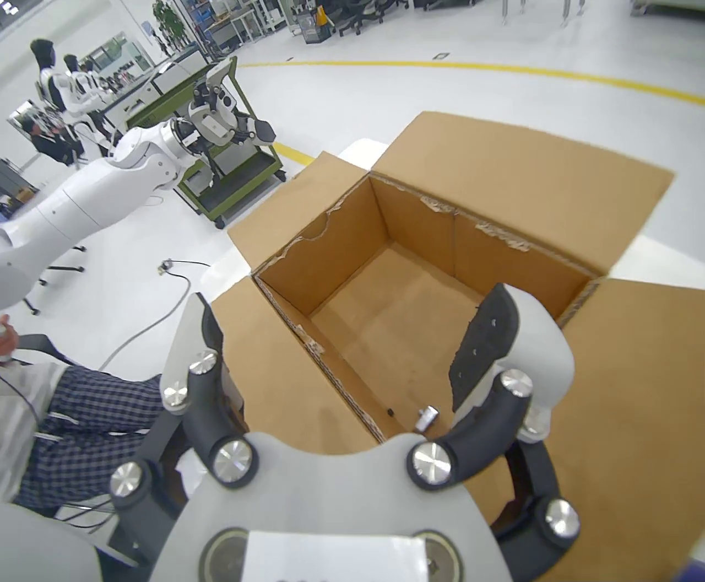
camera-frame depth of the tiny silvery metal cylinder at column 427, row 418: 0.33 m
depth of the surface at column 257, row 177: 1.83 m
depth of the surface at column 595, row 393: 0.15 m
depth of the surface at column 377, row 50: 2.81 m
